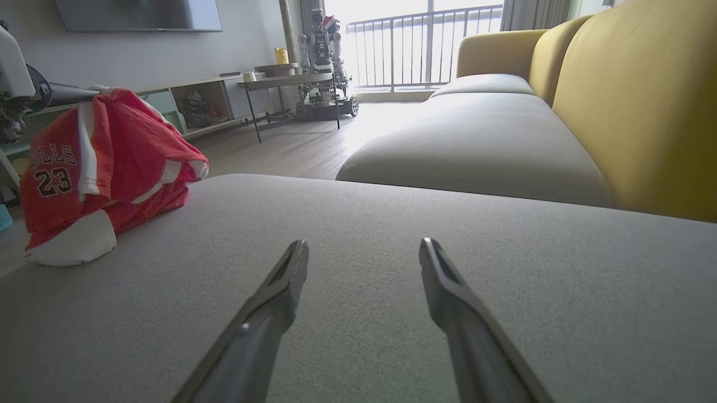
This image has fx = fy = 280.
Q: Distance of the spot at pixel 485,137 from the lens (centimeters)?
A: I'd estimate 65.3 centimeters.
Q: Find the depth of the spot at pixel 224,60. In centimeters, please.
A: It's roughly 269.3 centimeters from the lens.
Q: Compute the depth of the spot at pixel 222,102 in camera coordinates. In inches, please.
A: Its depth is about 94.4 inches.
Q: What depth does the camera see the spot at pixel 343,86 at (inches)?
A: It's about 115.4 inches away.
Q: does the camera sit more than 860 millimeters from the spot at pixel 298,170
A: yes
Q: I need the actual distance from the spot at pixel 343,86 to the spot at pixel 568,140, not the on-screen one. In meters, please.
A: Roughly 2.690 meters.
